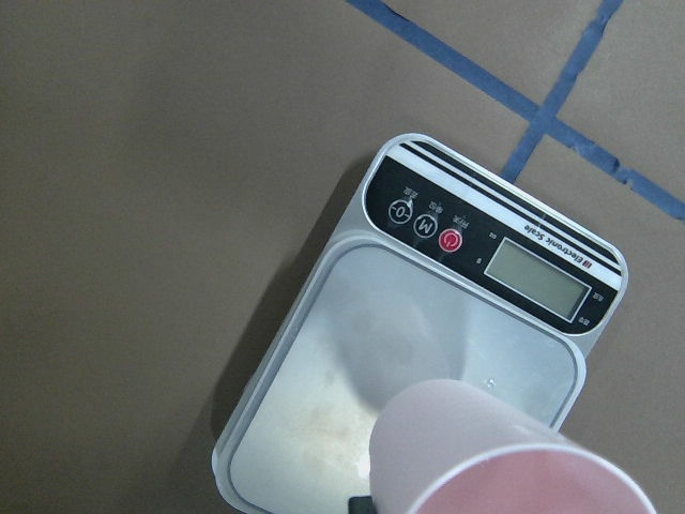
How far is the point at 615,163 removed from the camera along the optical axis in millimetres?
270

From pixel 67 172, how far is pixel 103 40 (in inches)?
2.66

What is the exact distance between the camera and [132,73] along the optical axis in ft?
0.807

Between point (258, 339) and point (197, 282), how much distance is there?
0.145 feet

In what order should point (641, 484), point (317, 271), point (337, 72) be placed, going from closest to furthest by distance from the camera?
point (317, 271)
point (337, 72)
point (641, 484)

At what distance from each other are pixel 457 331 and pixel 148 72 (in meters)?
0.198

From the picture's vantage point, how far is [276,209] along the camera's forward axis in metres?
0.259

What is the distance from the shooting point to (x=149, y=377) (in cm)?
26.4

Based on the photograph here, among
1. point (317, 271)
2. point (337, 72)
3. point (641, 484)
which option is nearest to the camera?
point (317, 271)

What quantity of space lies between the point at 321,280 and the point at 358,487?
0.346ft

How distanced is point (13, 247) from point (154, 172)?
81 mm

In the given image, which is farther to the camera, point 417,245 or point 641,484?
point 641,484

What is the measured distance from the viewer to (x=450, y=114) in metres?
0.260

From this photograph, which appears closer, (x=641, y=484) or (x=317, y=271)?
(x=317, y=271)

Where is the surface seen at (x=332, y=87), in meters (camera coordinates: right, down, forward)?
(-0.006, -0.088, 0.254)

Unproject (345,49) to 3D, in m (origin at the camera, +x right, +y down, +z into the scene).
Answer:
(0.001, -0.107, 0.252)

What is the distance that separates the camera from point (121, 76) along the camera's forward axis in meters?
0.246

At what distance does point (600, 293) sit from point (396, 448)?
0.495 ft

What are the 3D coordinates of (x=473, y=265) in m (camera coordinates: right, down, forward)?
(0.065, 0.003, 0.250)

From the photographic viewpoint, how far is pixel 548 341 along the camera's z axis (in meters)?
0.244

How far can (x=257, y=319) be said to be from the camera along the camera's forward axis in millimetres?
265

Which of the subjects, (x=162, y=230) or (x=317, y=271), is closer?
(x=317, y=271)

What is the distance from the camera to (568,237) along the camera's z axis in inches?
10.00
